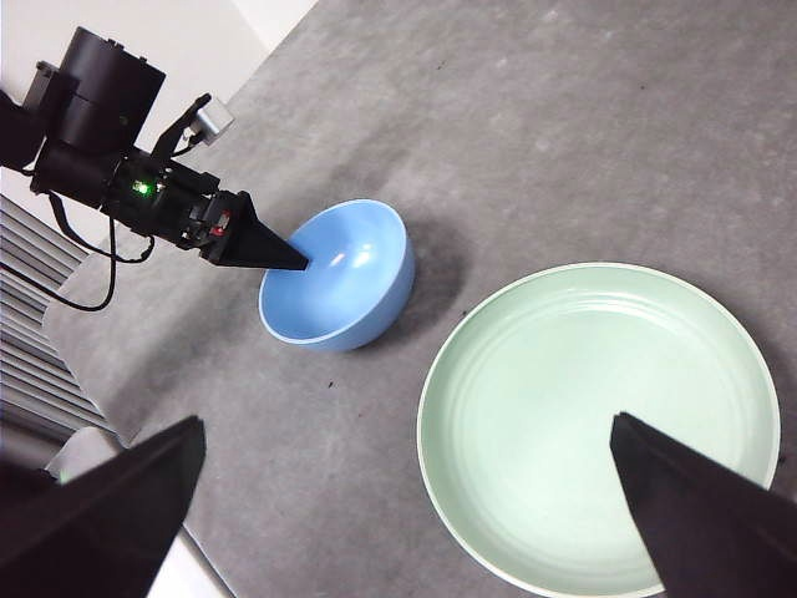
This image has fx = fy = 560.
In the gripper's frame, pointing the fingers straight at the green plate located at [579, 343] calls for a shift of 0.111 m to the right and 0.088 m down.
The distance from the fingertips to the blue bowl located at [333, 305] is 0.364 m.
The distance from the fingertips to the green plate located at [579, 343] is 0.265 m.
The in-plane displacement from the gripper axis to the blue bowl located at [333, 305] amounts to 0.065 m to the left and 0.109 m down.
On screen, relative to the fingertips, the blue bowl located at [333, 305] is higher.
